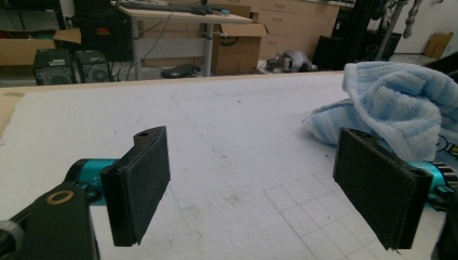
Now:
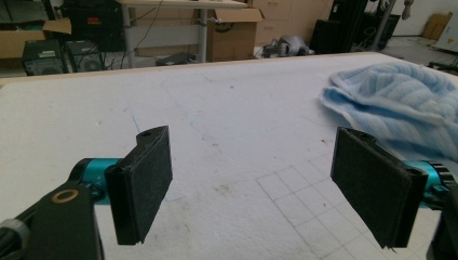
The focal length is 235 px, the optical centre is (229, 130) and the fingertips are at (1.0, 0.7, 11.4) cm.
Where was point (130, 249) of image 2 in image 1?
[146, 253]
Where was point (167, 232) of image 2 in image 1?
[181, 238]
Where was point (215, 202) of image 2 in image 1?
[225, 211]
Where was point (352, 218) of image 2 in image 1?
[355, 231]
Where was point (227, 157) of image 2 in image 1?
[236, 169]
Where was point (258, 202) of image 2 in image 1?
[266, 212]
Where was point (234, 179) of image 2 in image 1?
[243, 190]
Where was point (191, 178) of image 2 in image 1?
[203, 188]
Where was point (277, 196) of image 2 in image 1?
[283, 207]
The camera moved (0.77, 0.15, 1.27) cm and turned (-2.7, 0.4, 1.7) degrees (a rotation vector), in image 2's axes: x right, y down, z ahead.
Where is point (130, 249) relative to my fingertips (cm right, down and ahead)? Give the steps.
In image 1: (146, 253)
Lens distortion: small
With the camera's turn undone = (146, 253) rotated by (2.7, -0.4, -1.7) degrees = (150, 242)
Parallax in x = 150 - 130 = 20 px
Pixels from centre = 150 - 229 = -79 px
Depth = (focal length * move right - pixels from centre * move ahead) / parallax = (235 * 0.77 - (-79) * 1.27) / 20 = (180.95 - (-100.33)) / 20 = 281.28 / 20 = 14.1 cm
Right of the camera = (x - centre x) * depth / focal length = (130 - 229) * 14.1 / 235 = -5.9 cm
Down from the camera = (y - centre y) * depth / focal length = (249 - 130) * 14.1 / 235 = 7.1 cm
Offset = (right, down, depth) - fingertips = (-5.9, 7.1, 14.1) - (1.0, 0.7, 11.4) = (-6.9, 6.4, 2.7) cm
Between the fingers? no
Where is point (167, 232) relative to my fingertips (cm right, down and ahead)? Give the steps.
In image 1: (181, 238)
Lens distortion: small
With the camera's turn undone = (181, 238) rotated by (2.7, -0.4, -1.7) degrees = (183, 226)
Parallax in x = 183 - 167 = 16 px
Pixels from centre = 183 - 229 = -46 px
Depth = (focal length * move right - pixels from centre * move ahead) / parallax = (235 * 0.77 - (-46) * 1.27) / 16 = (180.95 - (-58.42)) / 16 = 239.37 / 16 = 15.0 cm
Right of the camera = (x - centre x) * depth / focal length = (167 - 229) * 15.0 / 235 = -4.0 cm
Down from the camera = (y - centre y) * depth / focal length = (232 - 130) * 15.0 / 235 = 6.5 cm
Offset = (right, down, depth) - fingertips = (-4.0, 6.5, 15.0) - (1.0, 0.7, 11.4) = (-5.0, 5.8, 3.6) cm
Between the fingers? no
